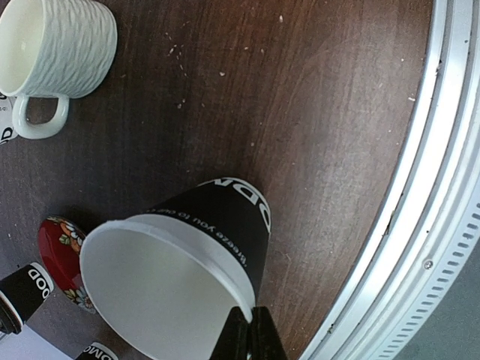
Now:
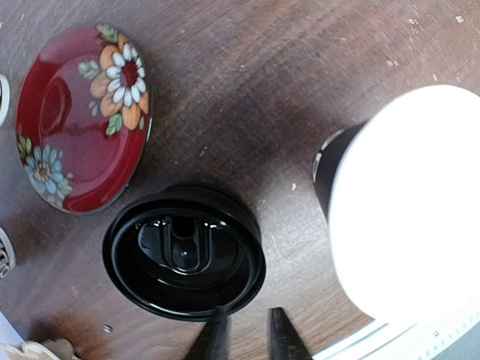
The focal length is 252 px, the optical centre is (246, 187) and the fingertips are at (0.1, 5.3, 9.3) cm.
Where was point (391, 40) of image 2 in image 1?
[168, 86]
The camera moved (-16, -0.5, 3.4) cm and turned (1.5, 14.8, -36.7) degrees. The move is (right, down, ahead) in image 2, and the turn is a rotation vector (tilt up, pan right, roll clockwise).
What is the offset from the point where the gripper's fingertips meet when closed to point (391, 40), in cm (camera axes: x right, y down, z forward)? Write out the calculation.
Match in image 1: (168, 86)
Lens distortion: too large to triangulate
Depth ≈ 15.0 cm
Right of the camera ≈ 11.1 cm
Down from the camera ≈ -11.4 cm
Offset = (right, down, depth) − fingertips = (11.1, -11.4, 15.0) − (0.1, 5.3, 9.3) = (11.0, -16.7, 5.7) cm
Between the fingers? no
